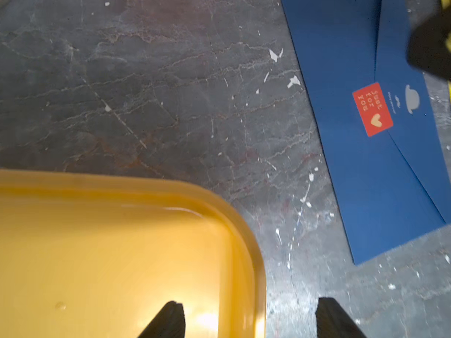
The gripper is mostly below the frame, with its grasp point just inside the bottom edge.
Prompt: The mustard storage box seen at (51,252) is on the left or the right of the end effector?
a) right
b) left
Response: b

Prompt: State whether the navy envelope seen at (368,118) appears left or right of the gripper.
a) right
b) left
Response: a

Prompt: Would the navy envelope seen at (368,118) remain out ahead of the end effector after it moves 0.2 meters forward?
a) Yes
b) No
Response: b

Prompt: For the tool to point directly at the navy envelope seen at (368,118), does it move up or down in the camera picture?
a) down
b) up
Response: b

Prompt: After a 0.03 meters push forward along its pointing axis, is the end effector still shy of the mustard storage box seen at (51,252)?
a) Yes
b) No
Response: a

